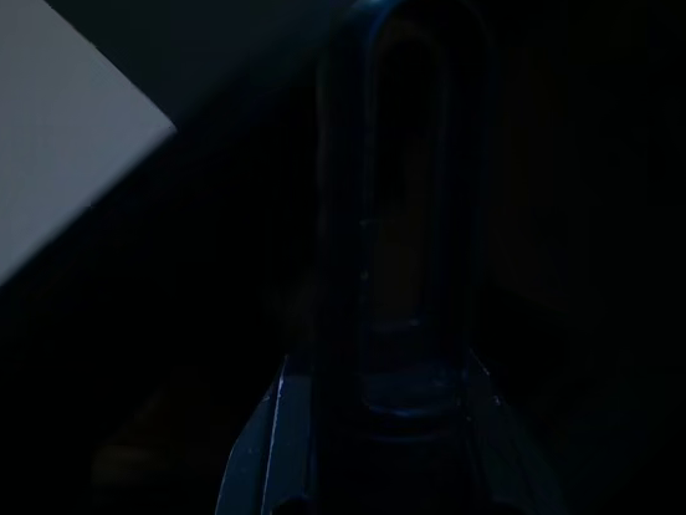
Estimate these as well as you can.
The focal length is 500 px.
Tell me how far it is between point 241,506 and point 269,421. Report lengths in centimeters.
1.3 centimeters
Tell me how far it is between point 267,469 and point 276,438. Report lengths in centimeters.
0.5 centimeters
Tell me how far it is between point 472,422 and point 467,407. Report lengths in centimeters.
0.3 centimeters
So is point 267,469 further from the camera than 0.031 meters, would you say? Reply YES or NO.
YES
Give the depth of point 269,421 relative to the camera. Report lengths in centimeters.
7.6 centimeters
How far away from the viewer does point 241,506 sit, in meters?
0.066 meters
